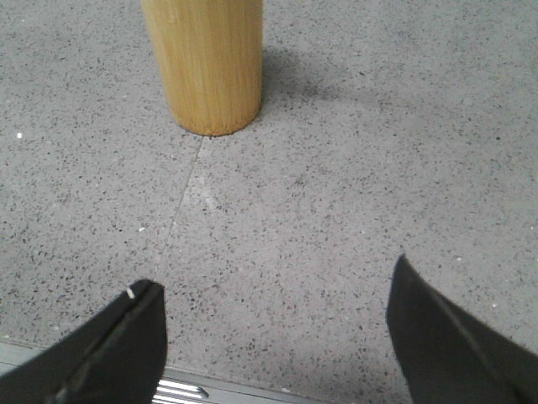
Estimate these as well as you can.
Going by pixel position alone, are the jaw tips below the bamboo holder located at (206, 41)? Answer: Yes.
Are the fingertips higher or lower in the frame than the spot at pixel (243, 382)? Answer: The fingertips are higher in the frame.
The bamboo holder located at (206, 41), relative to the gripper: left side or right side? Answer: From what I can see, left.
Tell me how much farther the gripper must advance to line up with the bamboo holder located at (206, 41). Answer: Close to 183 millimeters.
